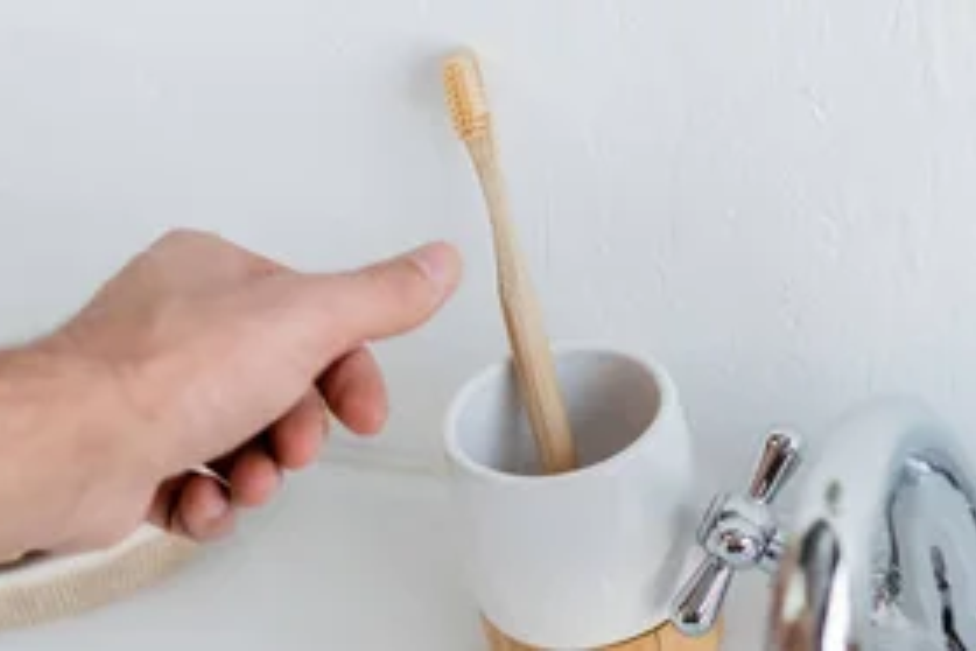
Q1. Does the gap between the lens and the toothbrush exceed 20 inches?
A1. Yes.

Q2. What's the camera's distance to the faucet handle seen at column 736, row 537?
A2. The faucet handle seen at column 736, row 537 is at a depth of 43.0 inches.

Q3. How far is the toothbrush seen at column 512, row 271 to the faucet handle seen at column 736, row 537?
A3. As the crow flies, the toothbrush seen at column 512, row 271 to the faucet handle seen at column 736, row 537 is 4.6 inches.

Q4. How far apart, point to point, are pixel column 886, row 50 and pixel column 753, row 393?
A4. Pixel column 886, row 50 and pixel column 753, row 393 are 6.3 inches apart.

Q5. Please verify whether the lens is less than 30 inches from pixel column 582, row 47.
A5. No.

